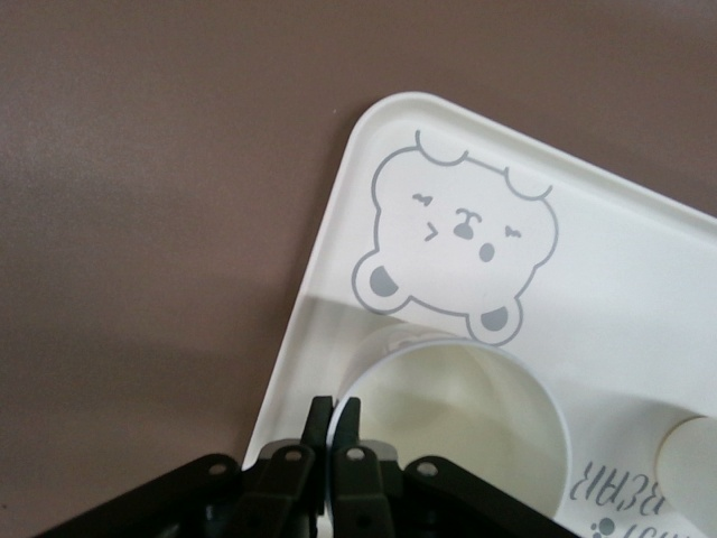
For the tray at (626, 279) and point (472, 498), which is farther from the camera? The tray at (626, 279) is further.
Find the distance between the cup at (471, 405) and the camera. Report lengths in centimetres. Close to 21.1 centimetres.
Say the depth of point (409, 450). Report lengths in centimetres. Around 21.2 centimetres.
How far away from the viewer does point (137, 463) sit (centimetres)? Point (137, 463) sits about 19.8 centimetres away.
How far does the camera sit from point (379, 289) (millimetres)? About 210 millimetres from the camera.
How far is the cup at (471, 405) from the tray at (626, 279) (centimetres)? Around 11.4 centimetres, point to point.
